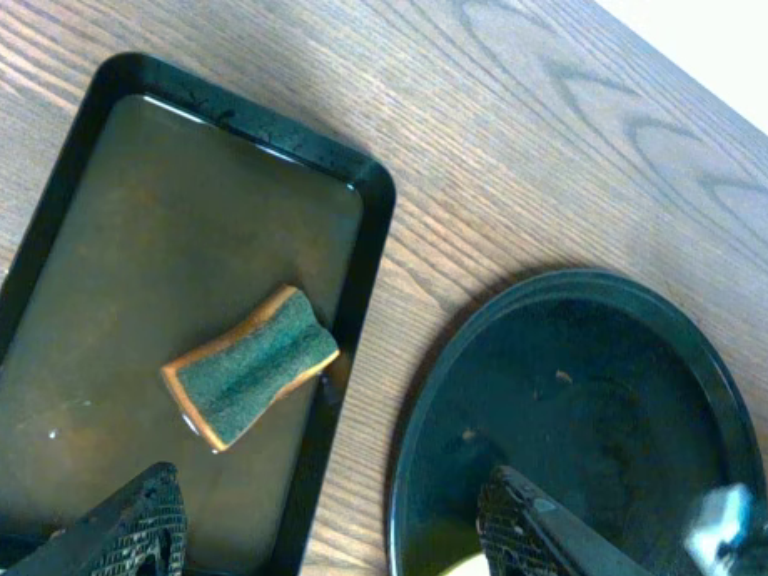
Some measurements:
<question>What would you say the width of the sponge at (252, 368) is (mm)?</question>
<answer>My estimate is 51 mm.</answer>
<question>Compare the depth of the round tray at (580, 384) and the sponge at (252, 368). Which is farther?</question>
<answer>Looks like the round tray.</answer>
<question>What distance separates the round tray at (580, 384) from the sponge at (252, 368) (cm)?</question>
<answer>Roughly 26.7 cm in a straight line.</answer>
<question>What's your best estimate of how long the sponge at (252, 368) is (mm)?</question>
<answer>Maybe 95 mm.</answer>
